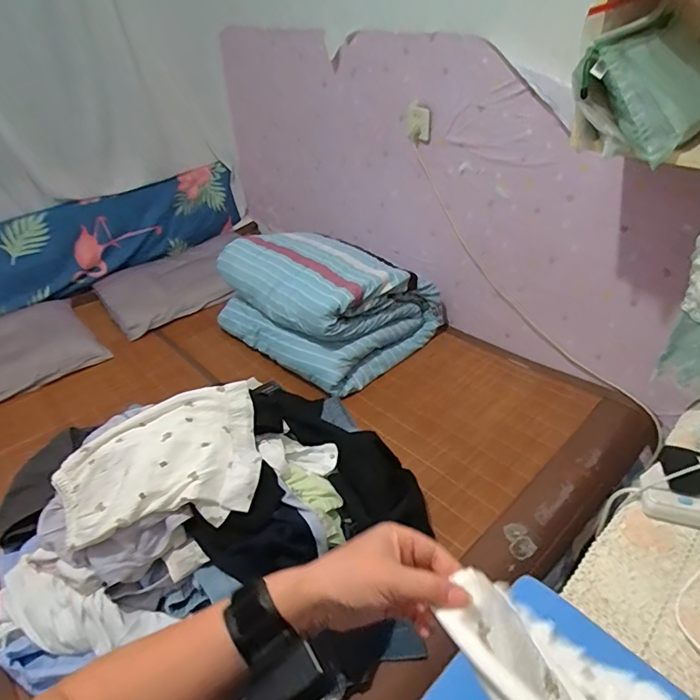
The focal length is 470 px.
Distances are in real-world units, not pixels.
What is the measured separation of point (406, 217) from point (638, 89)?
3.355 feet

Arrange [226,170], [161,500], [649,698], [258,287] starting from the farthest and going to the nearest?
[226,170] > [258,287] > [161,500] > [649,698]

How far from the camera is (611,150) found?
2.734 feet

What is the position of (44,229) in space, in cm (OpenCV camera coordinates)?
(-124.2, -48.9, 193.3)

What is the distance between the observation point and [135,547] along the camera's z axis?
0.85 metres

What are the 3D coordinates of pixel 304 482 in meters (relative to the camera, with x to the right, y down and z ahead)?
(-0.096, 0.282, 1.007)

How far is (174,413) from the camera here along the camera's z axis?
98.7 centimetres

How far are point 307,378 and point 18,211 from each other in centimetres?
155.1

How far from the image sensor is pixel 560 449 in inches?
49.19

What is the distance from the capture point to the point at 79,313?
1938 mm

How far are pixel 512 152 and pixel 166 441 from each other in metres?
1.13

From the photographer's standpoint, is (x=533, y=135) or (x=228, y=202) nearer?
(x=533, y=135)

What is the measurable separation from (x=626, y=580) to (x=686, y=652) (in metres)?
0.09

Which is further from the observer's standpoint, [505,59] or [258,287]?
[258,287]

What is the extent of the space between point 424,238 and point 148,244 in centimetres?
129.6

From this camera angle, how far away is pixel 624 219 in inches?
45.44

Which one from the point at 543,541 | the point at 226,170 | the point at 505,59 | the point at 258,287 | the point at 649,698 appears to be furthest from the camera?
the point at 226,170

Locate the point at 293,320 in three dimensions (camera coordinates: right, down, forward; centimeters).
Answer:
(-17.5, -9.1, 147.4)

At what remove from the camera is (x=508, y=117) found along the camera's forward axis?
1.26 m

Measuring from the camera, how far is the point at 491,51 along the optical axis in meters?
1.23

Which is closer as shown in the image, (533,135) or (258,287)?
(533,135)

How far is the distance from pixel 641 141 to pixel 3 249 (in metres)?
2.08

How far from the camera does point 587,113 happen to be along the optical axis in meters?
0.81
